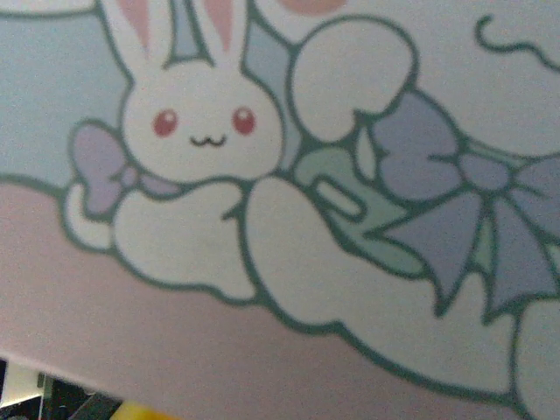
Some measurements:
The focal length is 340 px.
- Camera distance of the spot at pixel (x=397, y=380), in metres?
- Roughly 0.051m.
